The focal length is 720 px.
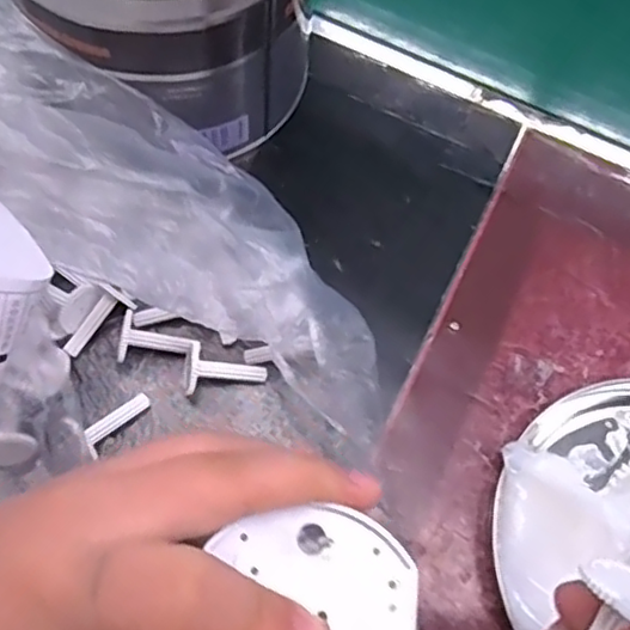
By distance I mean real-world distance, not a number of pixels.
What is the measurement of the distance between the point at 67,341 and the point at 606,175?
0.836 feet

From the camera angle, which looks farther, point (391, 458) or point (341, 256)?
point (341, 256)

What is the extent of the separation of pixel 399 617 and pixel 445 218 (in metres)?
0.193

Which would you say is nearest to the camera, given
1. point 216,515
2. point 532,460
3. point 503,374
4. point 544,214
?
point 216,515

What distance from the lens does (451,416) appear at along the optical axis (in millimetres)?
290

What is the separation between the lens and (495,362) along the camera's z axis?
30.0 centimetres

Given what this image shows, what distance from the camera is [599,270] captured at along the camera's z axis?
0.322 m

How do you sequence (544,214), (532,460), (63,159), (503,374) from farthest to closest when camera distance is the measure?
(544,214) > (503,374) > (532,460) > (63,159)

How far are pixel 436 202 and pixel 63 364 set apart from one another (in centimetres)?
17.7

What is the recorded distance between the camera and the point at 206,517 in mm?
183

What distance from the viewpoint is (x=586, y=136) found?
13.93 inches

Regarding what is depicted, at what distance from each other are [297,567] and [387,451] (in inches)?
4.19

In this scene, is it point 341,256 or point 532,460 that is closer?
point 532,460

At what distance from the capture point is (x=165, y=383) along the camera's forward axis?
0.287 metres

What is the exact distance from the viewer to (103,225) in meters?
0.246

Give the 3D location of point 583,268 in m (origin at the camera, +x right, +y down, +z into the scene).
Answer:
(0.117, -0.021, 0.322)

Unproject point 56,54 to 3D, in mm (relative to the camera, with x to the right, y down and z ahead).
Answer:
(-98, -99, 264)

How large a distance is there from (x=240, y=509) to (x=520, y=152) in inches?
9.16

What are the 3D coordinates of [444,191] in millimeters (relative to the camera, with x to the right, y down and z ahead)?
(59, -57, 332)

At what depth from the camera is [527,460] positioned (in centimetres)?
26.5

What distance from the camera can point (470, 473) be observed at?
28.2cm
